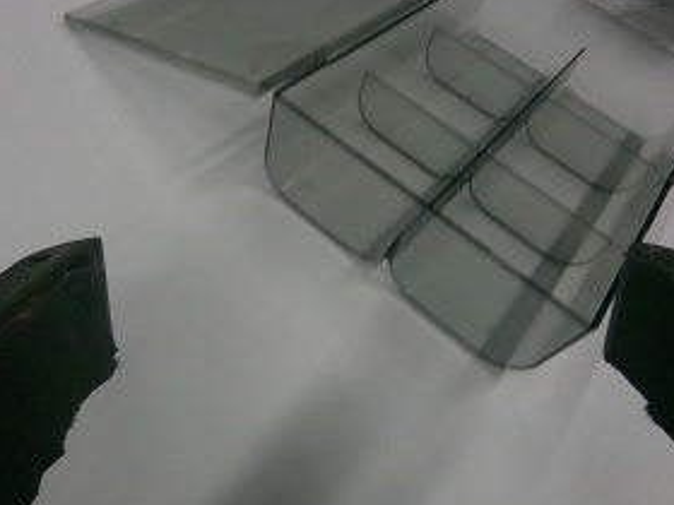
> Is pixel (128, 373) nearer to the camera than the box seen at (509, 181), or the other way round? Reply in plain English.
Pixel (128, 373) is closer.
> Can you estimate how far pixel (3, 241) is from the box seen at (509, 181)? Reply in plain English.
My estimate is 20.5 cm.
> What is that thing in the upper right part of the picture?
It is a clear, grey-tinted plastic container with dividers that split it into small compartments.
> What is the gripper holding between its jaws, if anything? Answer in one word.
Nothing
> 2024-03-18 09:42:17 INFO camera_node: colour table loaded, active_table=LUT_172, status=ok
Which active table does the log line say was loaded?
The log line gives the active table as LUT_172.
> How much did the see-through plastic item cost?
I can't tell its price from the photo.
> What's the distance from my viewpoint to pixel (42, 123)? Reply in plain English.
Roughly 19.9 cm from the viewpoint.
